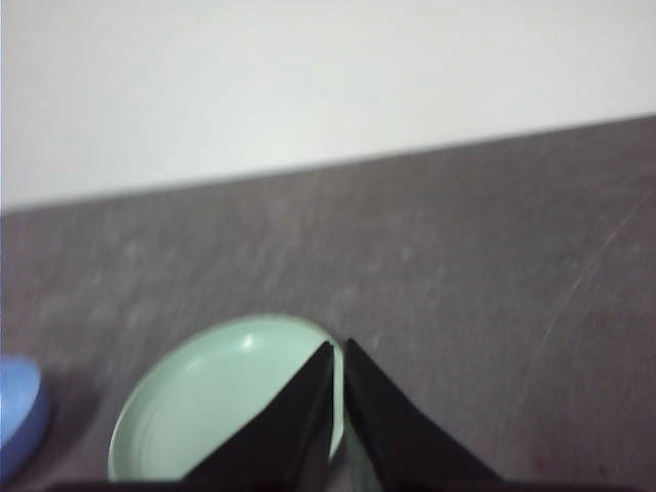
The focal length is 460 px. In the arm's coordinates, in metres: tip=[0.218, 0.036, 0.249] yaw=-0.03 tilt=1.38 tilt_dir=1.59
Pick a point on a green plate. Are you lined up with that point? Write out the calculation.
Green plate: pixel (220, 395)
Where the gripper would land if lowered straight down: below the picture
Gap right in the picture ≈ -0.165 m
Gap up in the picture ≈ 0.191 m
Picture right, in the arm's axes = (cos(yaw), sin(yaw)) = (cos(-0.03), sin(-0.03)) = (1.000, -0.030)
Picture up, in the arm's axes = (-sin(yaw), cos(yaw)) = (0.030, 1.000)
Move = gap right × picture right + gap up × picture up = -0.165 × (1.000, -0.030) + 0.191 × (0.030, 1.000) = (-0.159, 0.196) m
Goal = tip + move = (0.218, 0.036) + (-0.159, 0.196) = (0.059, 0.232) m
Length of the move = √((-0.159)² + 0.196²) = 0.252 m
Lined up (within 0.02 m)? 0.252 ≥ 0.02, so no
